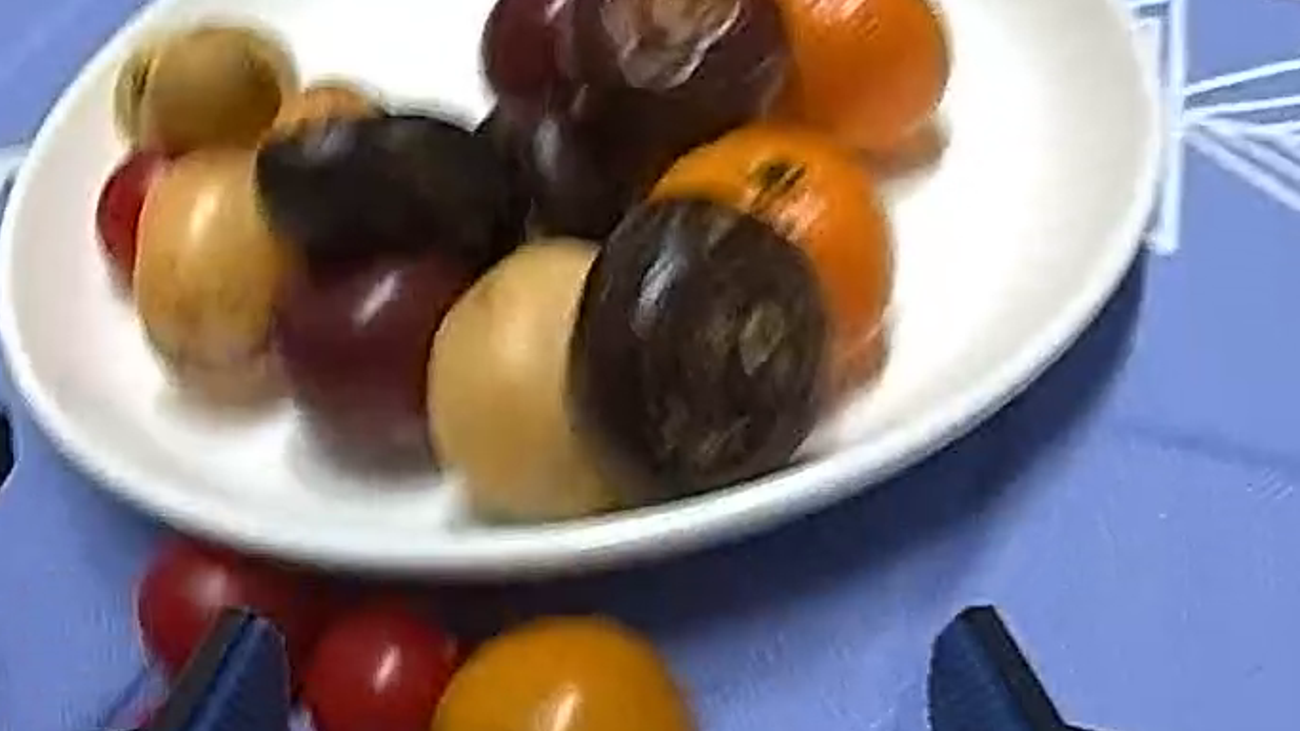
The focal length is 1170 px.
Jaw opening for the dark fruit at 701,358?
Options: 78 mm | 17 mm | 36 mm
36 mm
How far away from the viewer does the white plate sit?
Options: 30 mm | 59 mm | 220 mm | 114 mm
220 mm
Say which is nearer to the lens: the dark fruit at 701,358 or the orange round fruit at 870,40.
Options: the orange round fruit | the dark fruit
the dark fruit
distance the white plate at 1028,221 and the dark fruit at 701,358
Options: 56 mm | 100 mm | 31 mm
100 mm
